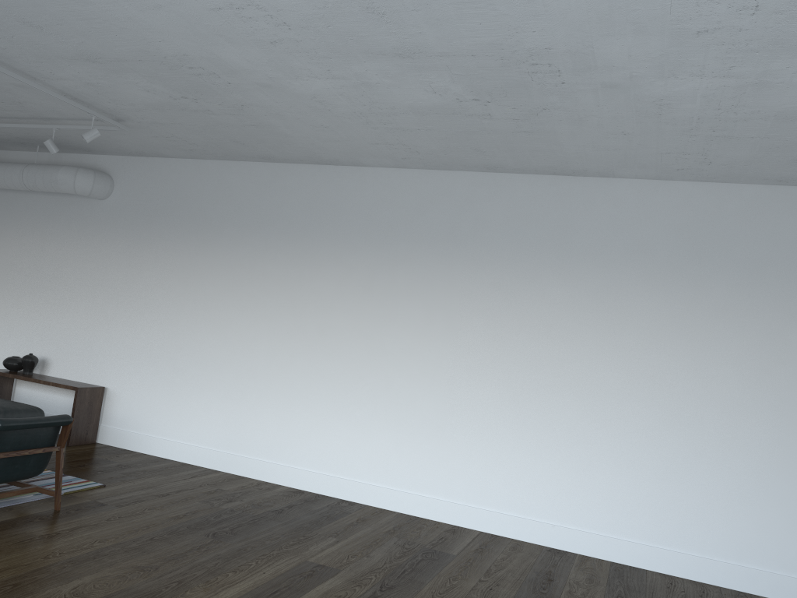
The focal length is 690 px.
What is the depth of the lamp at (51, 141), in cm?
669.2
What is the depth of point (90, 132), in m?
5.971
